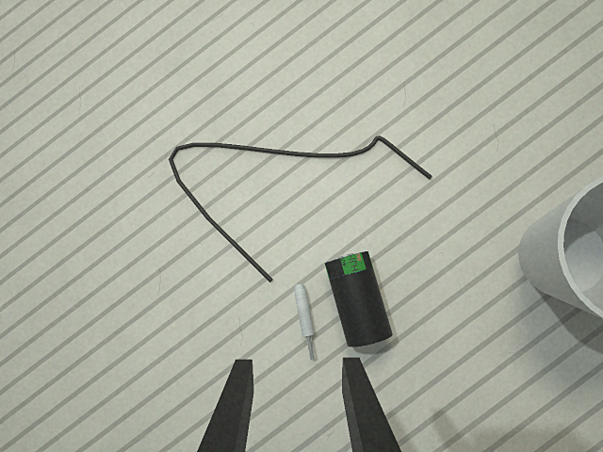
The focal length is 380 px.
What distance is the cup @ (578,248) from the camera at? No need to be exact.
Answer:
The cup @ (578,248) sits about 276 millimeters away.
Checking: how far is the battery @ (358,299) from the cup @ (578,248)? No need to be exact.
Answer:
Roughly 165 millimeters.
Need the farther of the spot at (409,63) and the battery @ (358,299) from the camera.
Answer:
The spot at (409,63) lies farther out.
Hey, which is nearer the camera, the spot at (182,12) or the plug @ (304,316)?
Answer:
the plug @ (304,316)
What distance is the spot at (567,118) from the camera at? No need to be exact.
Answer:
Close to 292 millimeters.
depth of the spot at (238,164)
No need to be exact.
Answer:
The depth is 315 millimeters.
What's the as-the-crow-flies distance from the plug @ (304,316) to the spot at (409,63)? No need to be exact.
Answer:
About 218 millimeters, straight-line.
